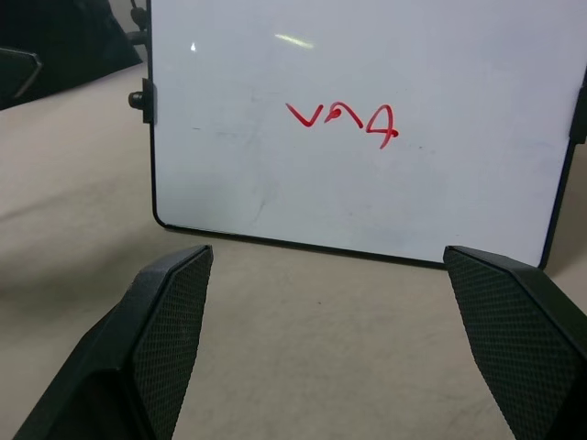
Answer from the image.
The estimated depth of pixel (423, 182) from the camera is 23.8 cm.
A straight line from pixel (423, 182) to pixel (329, 357) would be 12.6 cm long.
The direct distance between pixel (16, 237) and pixel (179, 71) works out to 19.5 cm.
The direct distance between pixel (313, 60) and pixel (249, 87) works out to 5.0 cm.
Pixel (329, 357) sits 20.4 cm from the camera.
